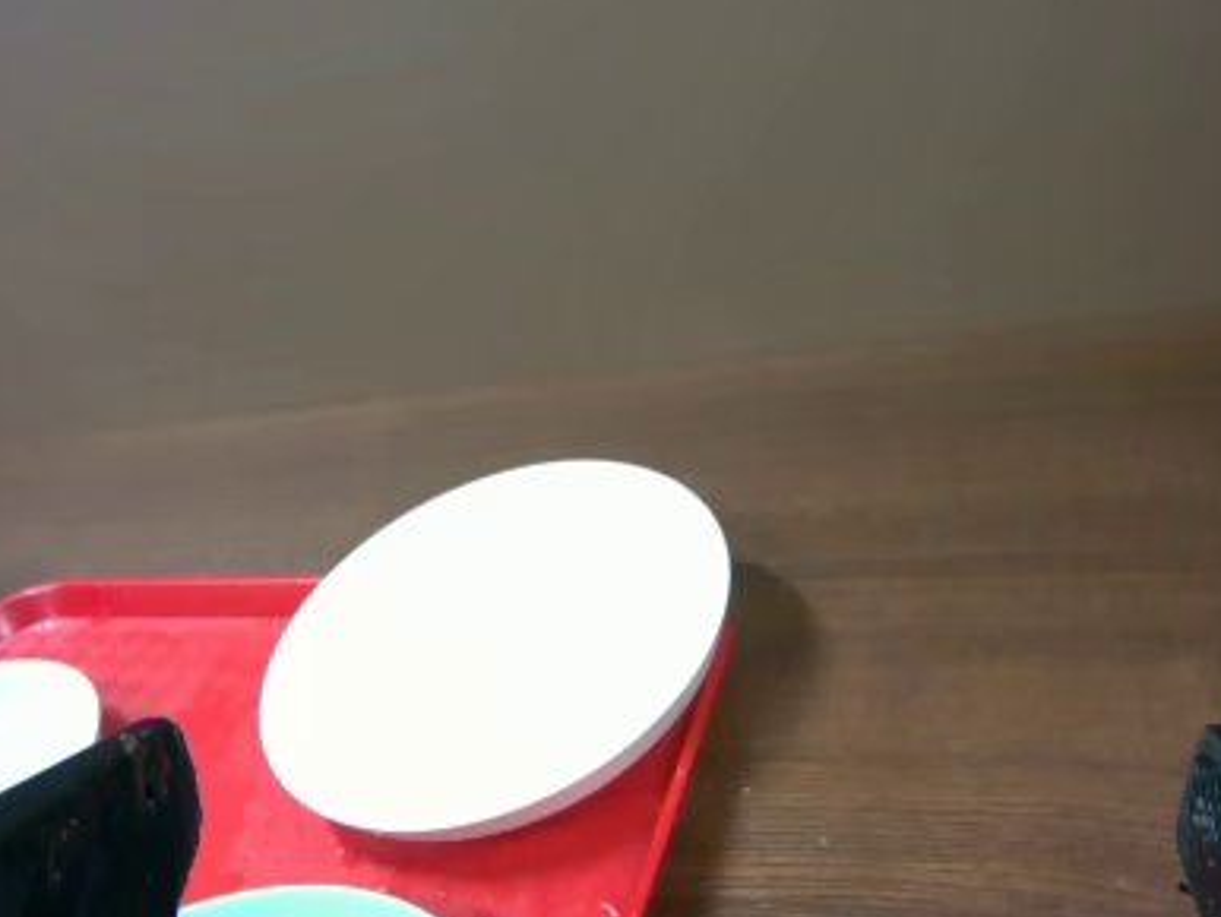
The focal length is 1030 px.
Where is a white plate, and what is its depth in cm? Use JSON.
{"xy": [491, 656], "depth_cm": 41.0}
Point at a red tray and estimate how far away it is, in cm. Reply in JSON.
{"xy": [542, 890], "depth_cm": 30.9}
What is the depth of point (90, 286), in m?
0.706
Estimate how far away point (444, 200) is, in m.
0.626
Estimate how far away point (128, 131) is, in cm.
64.5
